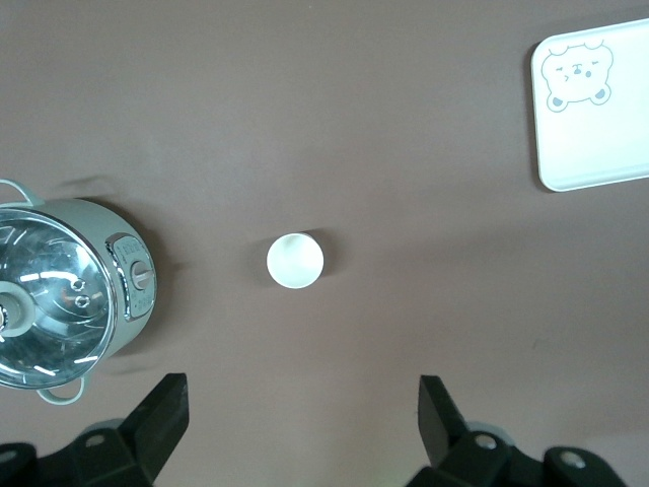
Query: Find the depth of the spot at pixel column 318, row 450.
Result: Depth: 68.0 centimetres.
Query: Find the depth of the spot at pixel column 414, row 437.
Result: Depth: 67.3 centimetres.
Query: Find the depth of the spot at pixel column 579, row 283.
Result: Depth: 62.4 centimetres.
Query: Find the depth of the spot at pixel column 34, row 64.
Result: Depth: 57.4 centimetres.
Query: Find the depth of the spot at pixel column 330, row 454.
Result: Depth: 68.1 centimetres.
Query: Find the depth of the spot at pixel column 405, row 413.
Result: Depth: 66.5 centimetres.
